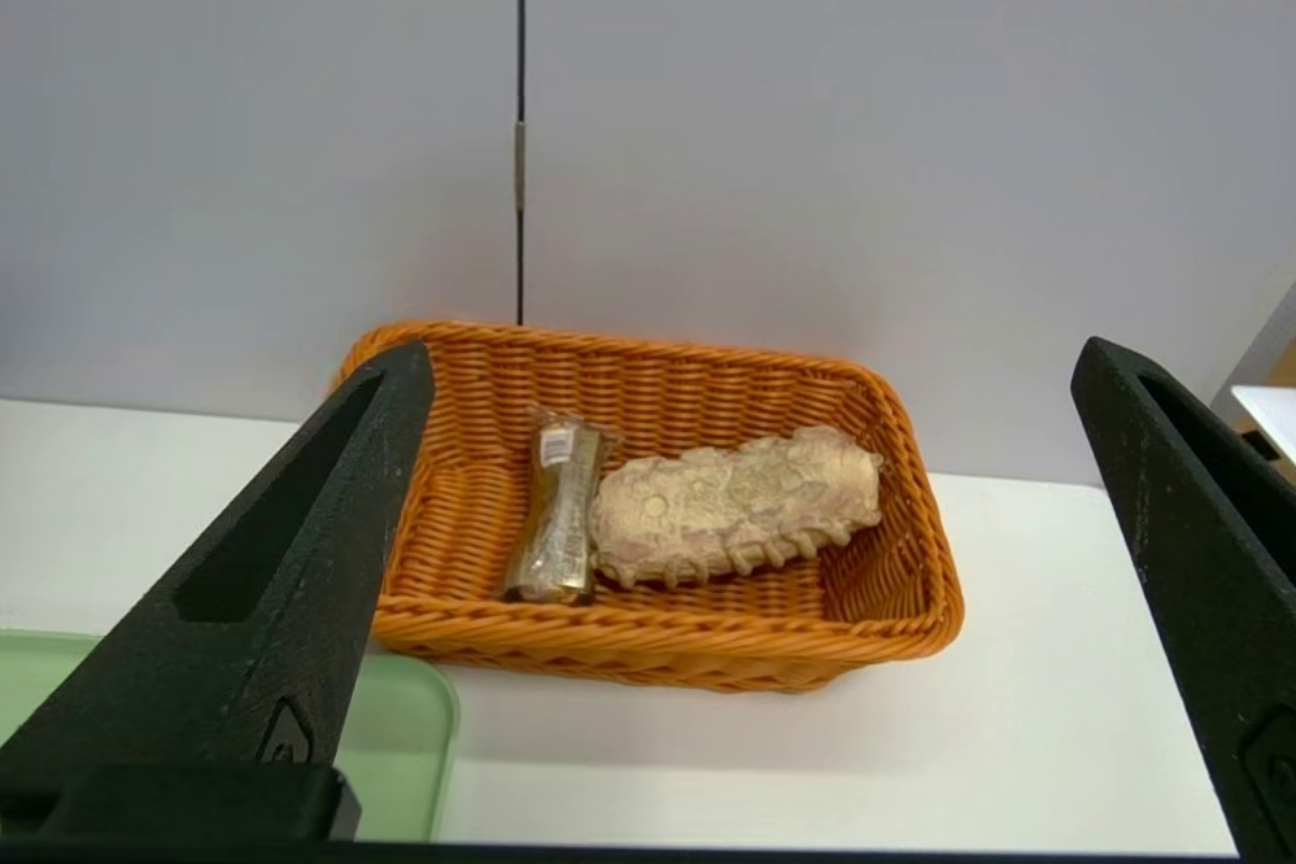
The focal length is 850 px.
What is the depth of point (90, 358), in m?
0.49
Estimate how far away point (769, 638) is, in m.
0.33
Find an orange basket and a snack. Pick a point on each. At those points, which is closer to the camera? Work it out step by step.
Orange basket: pixel (841, 632), depth ≈ 34.0 cm
Snack: pixel (702, 515), depth ≈ 42.0 cm
Depths: 34.0 < 42.0
Closer to the camera: orange basket
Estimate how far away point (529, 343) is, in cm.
46.4
